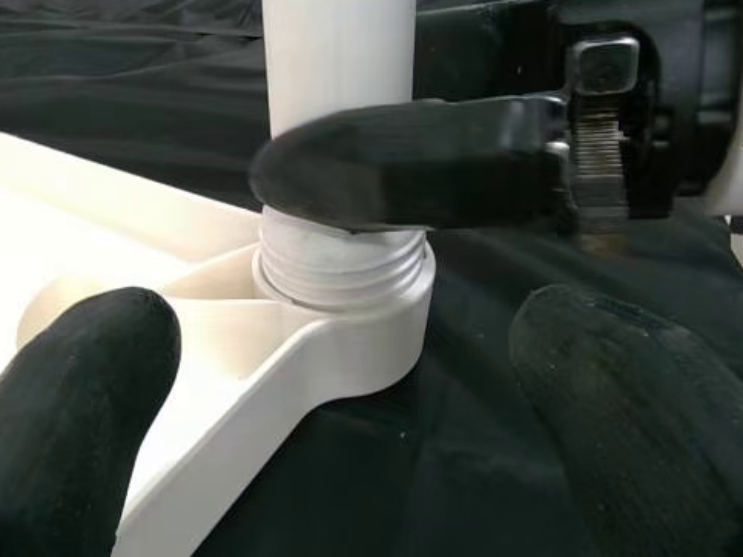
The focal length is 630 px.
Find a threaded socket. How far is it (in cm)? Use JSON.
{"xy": [340, 266], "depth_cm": 16.4}
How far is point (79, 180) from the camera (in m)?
0.250
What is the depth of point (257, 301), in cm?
18.5
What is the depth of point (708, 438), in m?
0.061
